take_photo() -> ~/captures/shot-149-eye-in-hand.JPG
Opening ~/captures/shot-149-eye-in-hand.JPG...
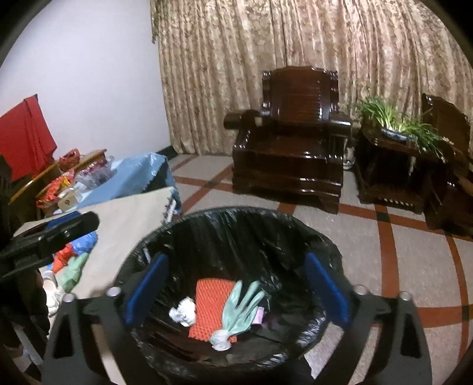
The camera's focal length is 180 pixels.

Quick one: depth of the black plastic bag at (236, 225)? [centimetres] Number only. 38
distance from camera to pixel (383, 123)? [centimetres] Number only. 91
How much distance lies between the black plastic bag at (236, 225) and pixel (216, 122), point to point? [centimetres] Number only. 202
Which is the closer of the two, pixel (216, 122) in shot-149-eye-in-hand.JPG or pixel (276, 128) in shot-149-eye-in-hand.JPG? pixel (276, 128) in shot-149-eye-in-hand.JPG
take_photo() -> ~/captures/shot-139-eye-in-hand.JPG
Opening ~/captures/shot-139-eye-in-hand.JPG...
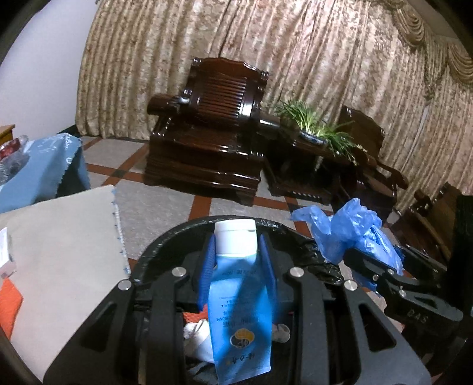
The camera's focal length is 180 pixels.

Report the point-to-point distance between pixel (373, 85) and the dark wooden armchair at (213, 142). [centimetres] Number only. 204
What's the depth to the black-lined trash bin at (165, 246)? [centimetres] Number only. 26
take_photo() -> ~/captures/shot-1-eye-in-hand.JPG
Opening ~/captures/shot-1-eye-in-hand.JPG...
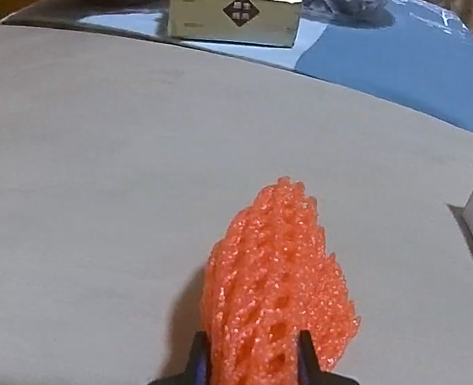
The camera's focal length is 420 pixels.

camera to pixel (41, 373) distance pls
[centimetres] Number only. 14
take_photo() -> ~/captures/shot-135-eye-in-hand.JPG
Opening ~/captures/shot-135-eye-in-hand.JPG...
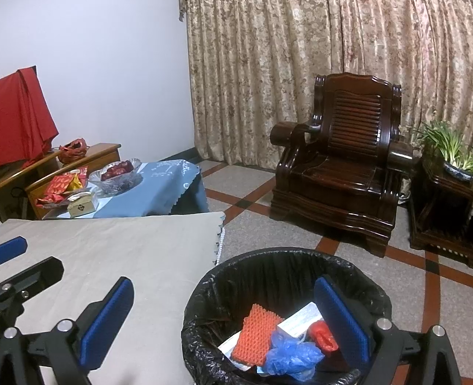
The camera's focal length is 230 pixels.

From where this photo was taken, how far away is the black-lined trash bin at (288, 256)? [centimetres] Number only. 46
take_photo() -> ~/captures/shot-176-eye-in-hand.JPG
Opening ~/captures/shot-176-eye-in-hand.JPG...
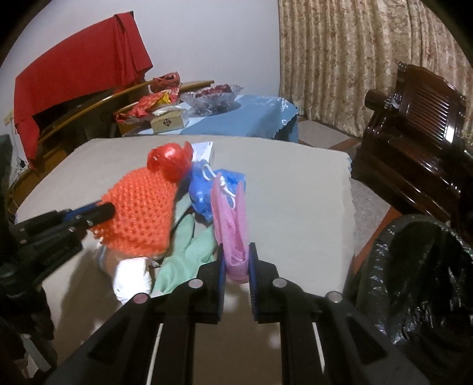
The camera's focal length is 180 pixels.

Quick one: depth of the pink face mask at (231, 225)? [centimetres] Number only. 13
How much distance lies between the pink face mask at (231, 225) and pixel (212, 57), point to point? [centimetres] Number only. 205
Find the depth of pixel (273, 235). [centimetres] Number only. 23
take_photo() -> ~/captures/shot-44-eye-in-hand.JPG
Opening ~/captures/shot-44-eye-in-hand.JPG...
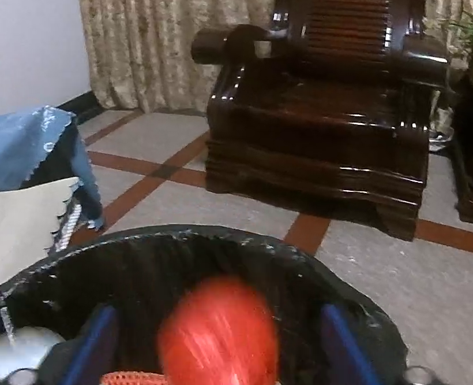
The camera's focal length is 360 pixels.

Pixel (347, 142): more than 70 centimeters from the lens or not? Yes.
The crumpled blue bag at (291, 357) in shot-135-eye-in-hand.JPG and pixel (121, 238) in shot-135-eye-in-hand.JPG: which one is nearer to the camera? crumpled blue bag at (291, 357) in shot-135-eye-in-hand.JPG
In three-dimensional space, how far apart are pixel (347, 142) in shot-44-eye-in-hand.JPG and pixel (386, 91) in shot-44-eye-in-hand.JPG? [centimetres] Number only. 48
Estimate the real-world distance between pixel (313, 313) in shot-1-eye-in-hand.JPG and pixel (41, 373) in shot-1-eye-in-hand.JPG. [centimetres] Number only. 10
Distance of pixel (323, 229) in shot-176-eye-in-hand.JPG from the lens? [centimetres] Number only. 23
